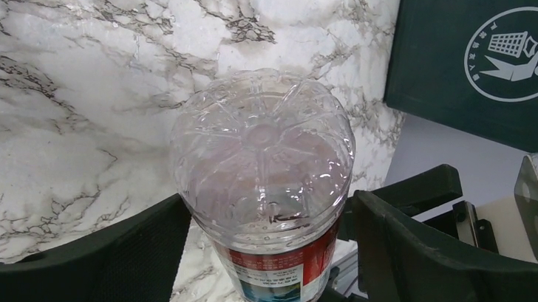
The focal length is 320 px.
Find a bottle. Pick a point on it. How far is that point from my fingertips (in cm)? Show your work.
Where the fingertips would meet: pixel (271, 196), depth ≈ 14.9 cm
Bottle: pixel (263, 143), depth ≈ 12.6 cm
Forward = object depth - fingertip depth = 12.6 - 14.9 = -2.3 cm
Right of the fingertips ≈ -0.2 cm
Down from the fingertips ≈ -2.4 cm
Distance = √(forward² + right² + down²) = √((-2.3)² + (-0.2)² + (-2.4)²) = 3.3 cm
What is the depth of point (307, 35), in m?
0.37
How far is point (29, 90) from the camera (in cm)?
18.2
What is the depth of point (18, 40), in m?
0.17
